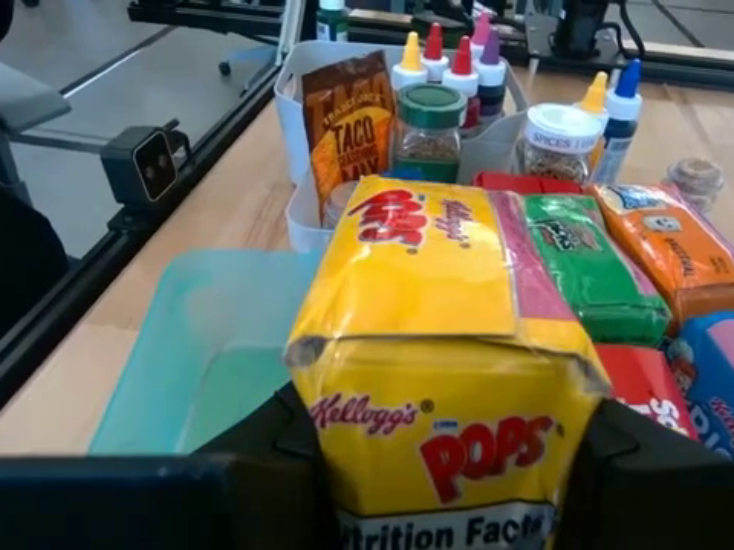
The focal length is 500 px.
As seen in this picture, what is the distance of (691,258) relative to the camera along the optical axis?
0.170 metres

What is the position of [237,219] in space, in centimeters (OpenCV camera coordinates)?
(-10.1, -4.4, 39.3)

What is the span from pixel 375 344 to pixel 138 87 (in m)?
2.943

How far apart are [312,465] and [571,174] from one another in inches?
11.31

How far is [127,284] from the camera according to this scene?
334mm

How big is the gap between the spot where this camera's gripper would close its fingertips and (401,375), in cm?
5.1

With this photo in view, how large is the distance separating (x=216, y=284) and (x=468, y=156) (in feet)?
0.661

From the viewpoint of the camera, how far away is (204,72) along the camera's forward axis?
108.12 inches

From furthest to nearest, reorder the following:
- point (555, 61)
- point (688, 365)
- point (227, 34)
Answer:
point (227, 34) > point (555, 61) > point (688, 365)

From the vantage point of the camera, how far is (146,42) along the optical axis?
3044 millimetres

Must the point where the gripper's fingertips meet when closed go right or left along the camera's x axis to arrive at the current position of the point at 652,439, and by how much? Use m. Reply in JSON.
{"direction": "right", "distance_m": 0.022}

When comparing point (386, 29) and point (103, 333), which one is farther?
point (386, 29)

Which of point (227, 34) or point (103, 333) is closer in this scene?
point (103, 333)

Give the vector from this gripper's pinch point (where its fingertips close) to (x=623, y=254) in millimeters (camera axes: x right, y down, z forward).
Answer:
(78, -25, 66)

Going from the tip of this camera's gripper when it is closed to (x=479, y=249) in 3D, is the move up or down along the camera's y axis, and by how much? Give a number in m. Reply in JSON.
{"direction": "up", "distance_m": 0.022}

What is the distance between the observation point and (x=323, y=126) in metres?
0.310

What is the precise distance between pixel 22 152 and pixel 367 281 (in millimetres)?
2499

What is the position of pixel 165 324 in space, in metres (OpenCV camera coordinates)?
(-0.090, 0.022, 0.227)

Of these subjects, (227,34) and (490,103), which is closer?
(490,103)

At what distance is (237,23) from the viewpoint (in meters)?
0.725

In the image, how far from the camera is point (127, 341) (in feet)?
0.975

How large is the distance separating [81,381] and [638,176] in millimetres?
478

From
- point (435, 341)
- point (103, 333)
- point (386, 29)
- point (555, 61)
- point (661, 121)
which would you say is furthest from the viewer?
point (386, 29)

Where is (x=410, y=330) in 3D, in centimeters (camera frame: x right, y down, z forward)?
(0.6, 0.7, 6.3)

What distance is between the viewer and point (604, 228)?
7.71 inches

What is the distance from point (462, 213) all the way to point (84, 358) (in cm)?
26.9

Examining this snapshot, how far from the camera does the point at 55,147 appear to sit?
210.1 cm
